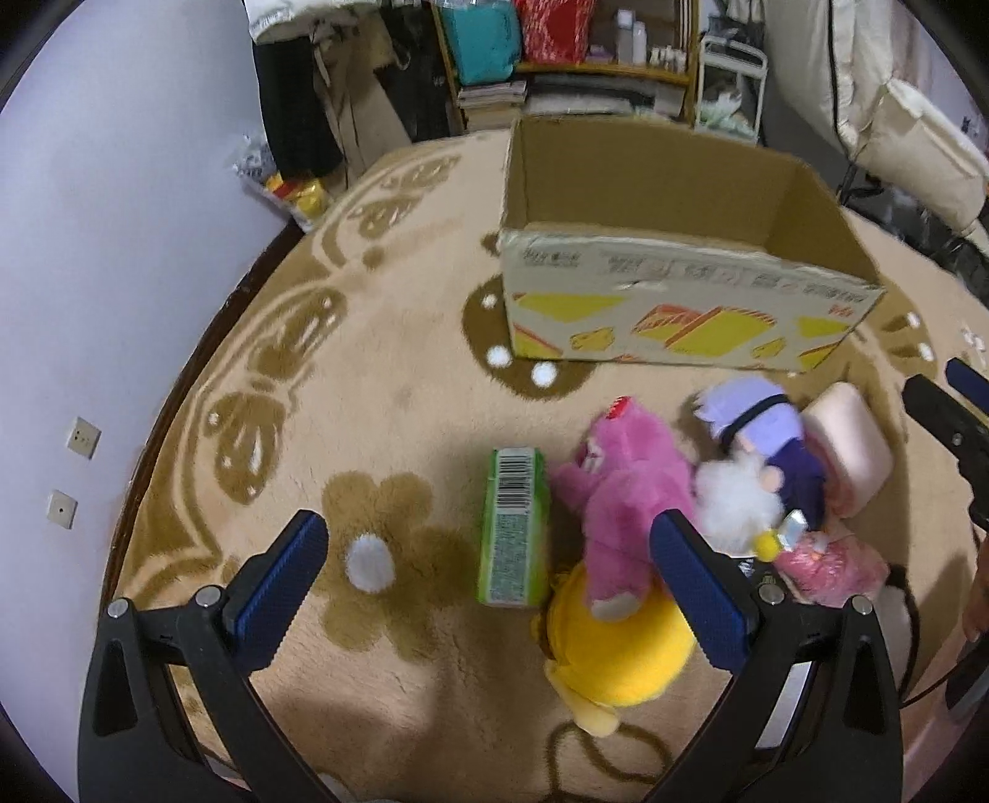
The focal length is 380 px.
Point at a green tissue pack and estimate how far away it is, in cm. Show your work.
Position in the image: (515, 525)
Opposite edges: (482, 525), (547, 529)
Size in the image = sqrt((547 - 482)^2 + (529 - 525)^2) = 65 px
Actual size: about 2.9 cm
Depth = focal length * actual size / size in the image = 380 * 2.9 / 65 = 17.0 cm
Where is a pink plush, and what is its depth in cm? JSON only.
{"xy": [625, 488], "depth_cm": 15.1}
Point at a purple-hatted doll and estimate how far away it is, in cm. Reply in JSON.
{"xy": [764, 445], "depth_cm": 15.7}
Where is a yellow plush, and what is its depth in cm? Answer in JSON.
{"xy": [619, 643], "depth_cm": 13.2}
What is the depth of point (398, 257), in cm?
32.0
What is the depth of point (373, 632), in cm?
18.5
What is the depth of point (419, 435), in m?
0.24
